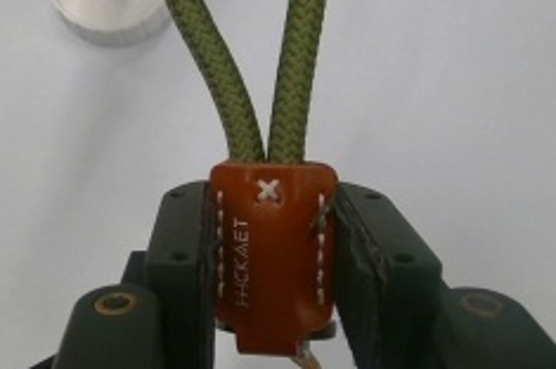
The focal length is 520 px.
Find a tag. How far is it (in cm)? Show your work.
Position in the image: (270, 197)
Edge pixels: (269, 353), (273, 164)
Span in the image = √((273 − 269)² + (353 − 164)²) = 189 px
Physical span ≈ 3.9 cm
Depth = focal length × physical span ÷ span in the image = 520 × 3.9 ÷ 189 = 10.7 cm
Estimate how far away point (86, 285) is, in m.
0.235
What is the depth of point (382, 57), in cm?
24.2
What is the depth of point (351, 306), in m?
0.095
